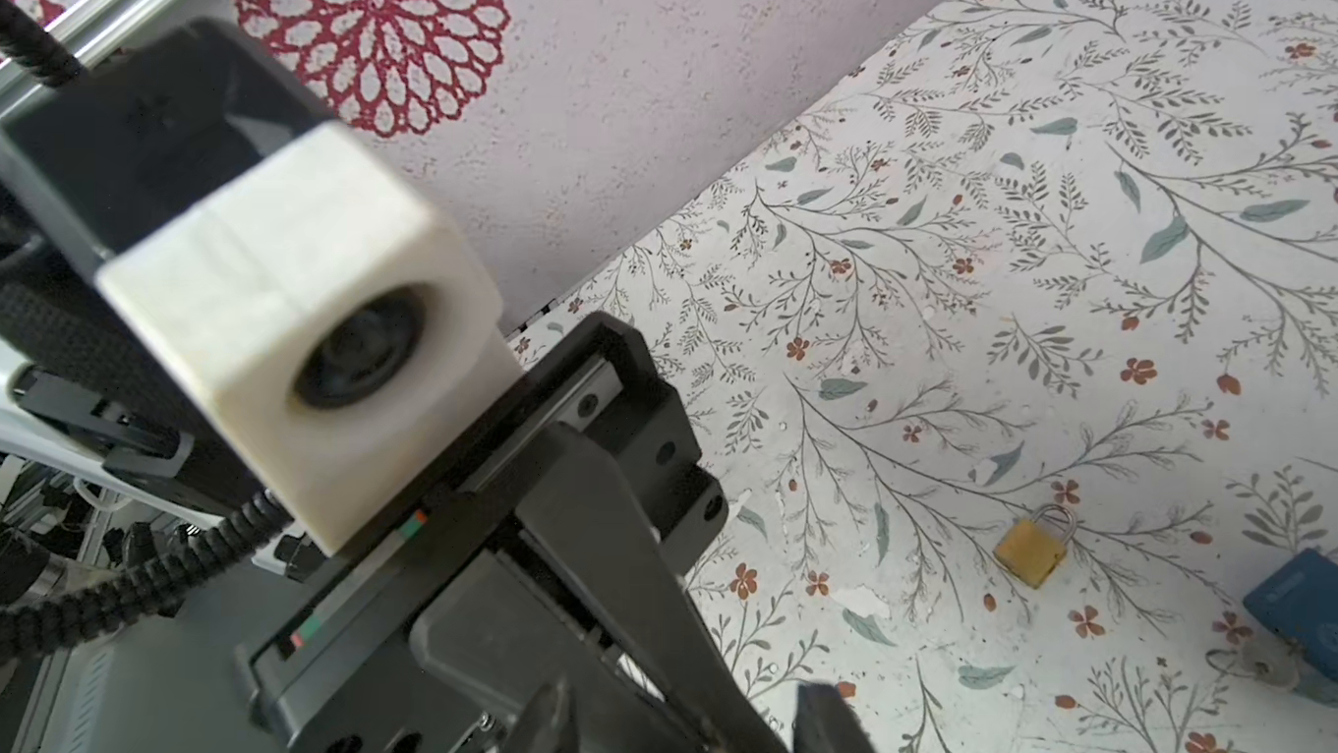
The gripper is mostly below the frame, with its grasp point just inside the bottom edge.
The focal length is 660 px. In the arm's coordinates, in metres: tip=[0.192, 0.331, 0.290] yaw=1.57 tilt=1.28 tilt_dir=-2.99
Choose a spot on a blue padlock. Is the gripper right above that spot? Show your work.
Blue padlock: pixel (1328, 614)
Going straight down, the gripper lands at: (725, 751)
Error right in the picture ≈ 0.161 m
Error up in the picture ≈ 0.081 m
Picture right, in the arm's axes = (cos(yaw), sin(yaw)) = (cos(1.57), sin(1.57)) = (0.001, 1.000)
Picture up, in the arm's axes = (-sin(yaw), cos(yaw)) = (-1.000, 0.001)
Move = error right * picture right + error up * picture up = 0.161 * (0.001, 1.000) + 0.081 * (-1.000, 0.001) = (-0.081, 0.161) m
New position = tip + move = (0.192, 0.331) + (-0.081, 0.161) = (0.111, 0.492) m
Length of the move = sqrt((-0.081)^2 + 0.161^2) = 0.180 m
Lined up (within 0.02 m)? 0.180 >= 0.02, so no
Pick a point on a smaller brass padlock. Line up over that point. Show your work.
Smaller brass padlock: pixel (1035, 549)
Going straight down, the gripper lands at: (725, 751)
Error right in the picture ≈ 0.068 m
Error up in the picture ≈ 0.131 m
Picture right, in the arm's axes = (cos(yaw), sin(yaw)) = (cos(1.57), sin(1.57)) = (0.001, 1.000)
Picture up, in the arm's axes = (-sin(yaw), cos(yaw)) = (-1.000, 0.001)
Move = error right * picture right + error up * picture up = 0.068 * (0.001, 1.000) + 0.131 * (-1.000, 0.001) = (-0.131, 0.068) m
New position = tip + move = (0.192, 0.331) + (-0.131, 0.068) = (0.061, 0.399) m
Length of the move = sqrt((-0.131)^2 + 0.068^2) = 0.148 m
Lined up to begin with (within 0.02 m)? 0.148 >= 0.02, so no
